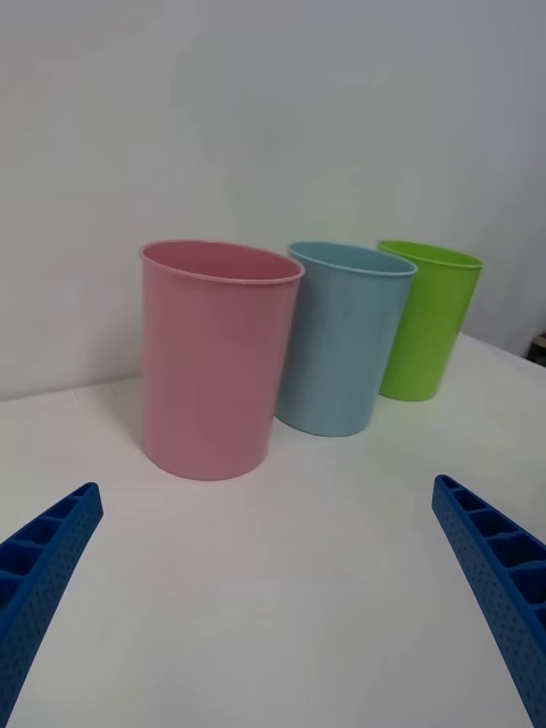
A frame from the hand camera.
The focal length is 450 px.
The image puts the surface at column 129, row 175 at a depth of 0.49m.
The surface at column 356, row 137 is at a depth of 0.65m.
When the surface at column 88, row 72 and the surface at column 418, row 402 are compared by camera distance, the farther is the surface at column 418, row 402.
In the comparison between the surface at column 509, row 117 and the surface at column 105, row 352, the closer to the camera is the surface at column 105, row 352.
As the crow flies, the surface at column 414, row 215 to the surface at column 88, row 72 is 0.58m.
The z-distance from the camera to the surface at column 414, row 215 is 0.81m.
